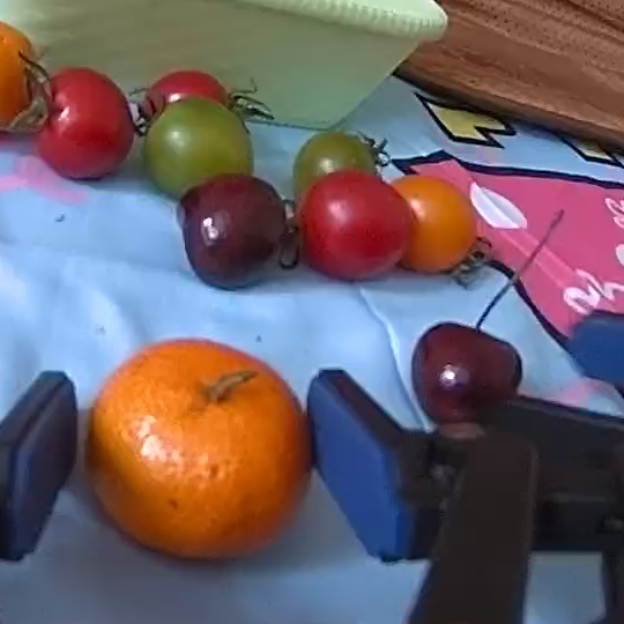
1. Cutting a taut straight cable from the camera to each object, which object, the dark tomato located at (x=356, y=225) or the tangerine located at (x=195, y=429), gets the longer cable?
The dark tomato.
2. Mirror the photo across its vertical centre line. From the dark tomato located at (x=356, y=225), which way is the tangerine located at (x=195, y=429) now, right or left?
Right.
3. The tangerine located at (x=195, y=429) would linger in the frame longest under a pan in which direction, right or left?
Left.
4. If the dark tomato located at (x=356, y=225) and the tangerine located at (x=195, y=429) swapped places, would the dark tomato located at (x=356, y=225) look bigger to the camera afterward?
Yes.
